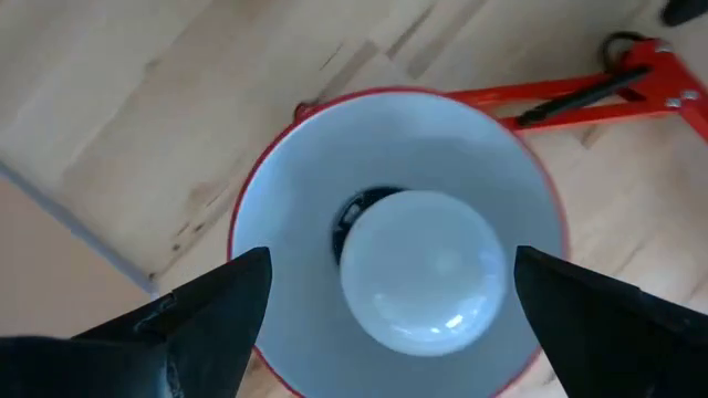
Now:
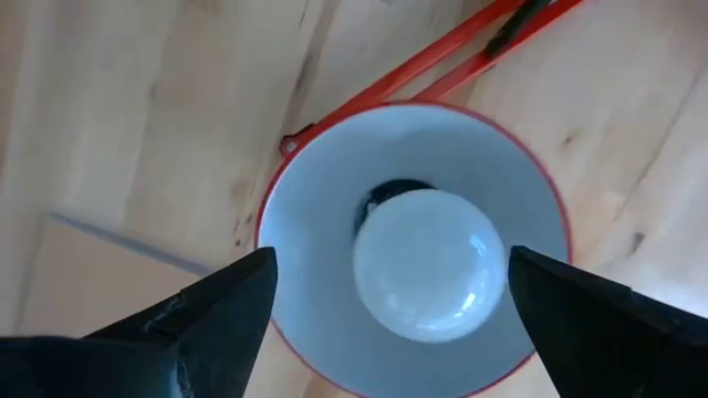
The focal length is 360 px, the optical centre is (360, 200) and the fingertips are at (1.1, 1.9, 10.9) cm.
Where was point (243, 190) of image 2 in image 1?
[203, 198]
